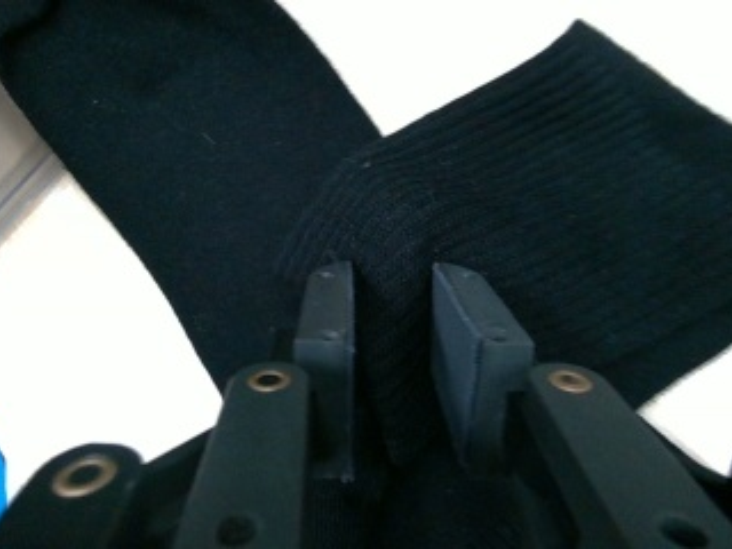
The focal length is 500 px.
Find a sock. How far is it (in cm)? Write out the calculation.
Pixel: (184, 97)
Opposite edges: (97, 203), (312, 48)
Span in the image = √((312 - 97)² + (203 - 48)²) = 265 px
True span ≈ 7.9 cm
Depth = focal length × true span / span in the image = 500 × 7.9 / 265 = 14.9 cm
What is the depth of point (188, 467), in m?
0.07
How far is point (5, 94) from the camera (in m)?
0.17
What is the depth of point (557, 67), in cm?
11.6
